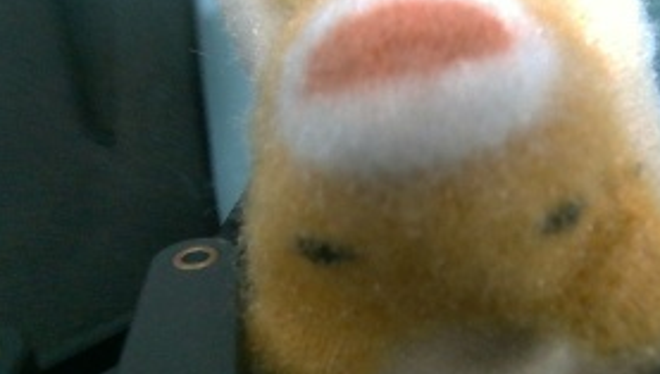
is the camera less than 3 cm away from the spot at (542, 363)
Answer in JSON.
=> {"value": false}
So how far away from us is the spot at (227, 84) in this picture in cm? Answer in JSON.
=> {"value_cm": 10.7}
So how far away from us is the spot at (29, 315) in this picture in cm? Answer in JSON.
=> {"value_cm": 9.9}
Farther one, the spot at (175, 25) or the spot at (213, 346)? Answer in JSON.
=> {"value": "spot at (175, 25)"}
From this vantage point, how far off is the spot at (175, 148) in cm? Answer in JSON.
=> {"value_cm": 10.8}
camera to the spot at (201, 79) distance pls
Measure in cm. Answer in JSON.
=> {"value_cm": 10.7}
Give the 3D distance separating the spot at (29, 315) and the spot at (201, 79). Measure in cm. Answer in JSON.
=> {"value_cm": 5.3}
